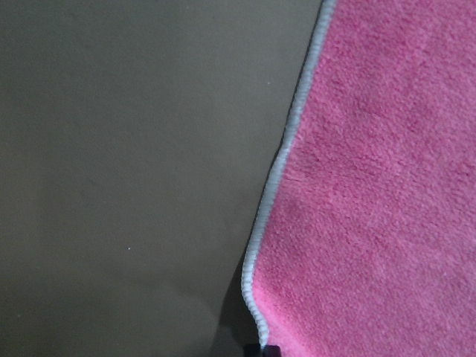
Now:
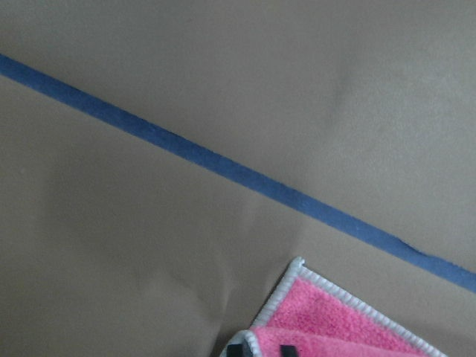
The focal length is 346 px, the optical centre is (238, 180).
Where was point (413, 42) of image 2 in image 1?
out of view
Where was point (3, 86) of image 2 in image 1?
out of view
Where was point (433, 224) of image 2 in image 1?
out of view
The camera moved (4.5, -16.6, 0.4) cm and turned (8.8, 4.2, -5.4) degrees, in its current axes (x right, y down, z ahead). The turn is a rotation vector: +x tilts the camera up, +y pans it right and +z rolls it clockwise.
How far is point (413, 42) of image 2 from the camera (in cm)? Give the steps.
Match in image 1: out of view, so can't triangulate
Depth ≈ 20.3 cm
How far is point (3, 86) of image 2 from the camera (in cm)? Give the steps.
Match in image 1: out of view, so can't triangulate
Depth ≈ 18.2 cm
